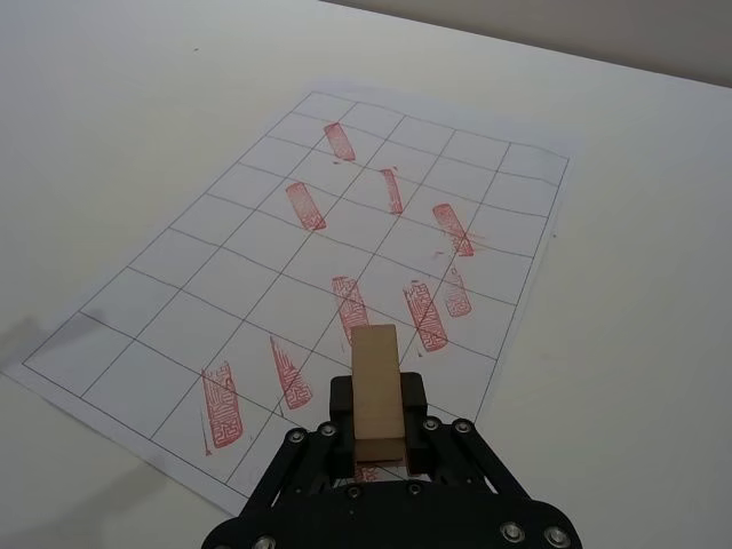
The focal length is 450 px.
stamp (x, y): (376, 386)
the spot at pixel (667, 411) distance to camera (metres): 0.202
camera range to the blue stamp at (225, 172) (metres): Not visible
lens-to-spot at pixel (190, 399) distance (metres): 0.219
